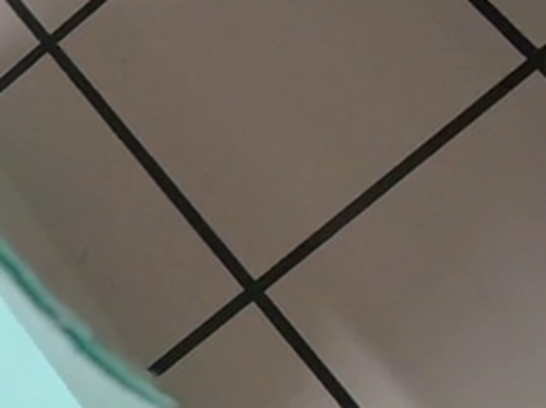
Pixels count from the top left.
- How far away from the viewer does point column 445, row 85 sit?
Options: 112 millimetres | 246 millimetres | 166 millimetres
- 246 millimetres
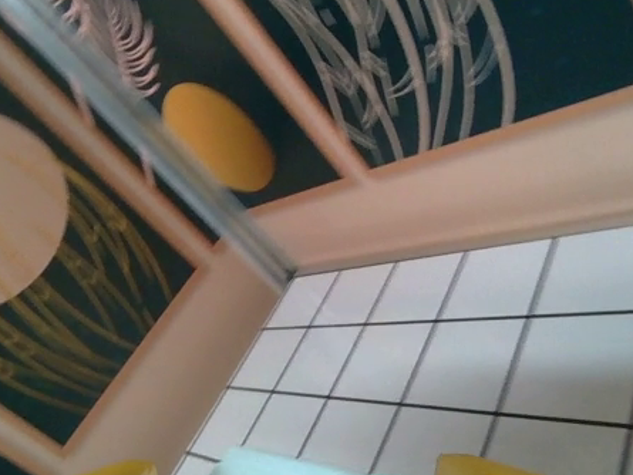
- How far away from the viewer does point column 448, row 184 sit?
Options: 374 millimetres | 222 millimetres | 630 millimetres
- 630 millimetres
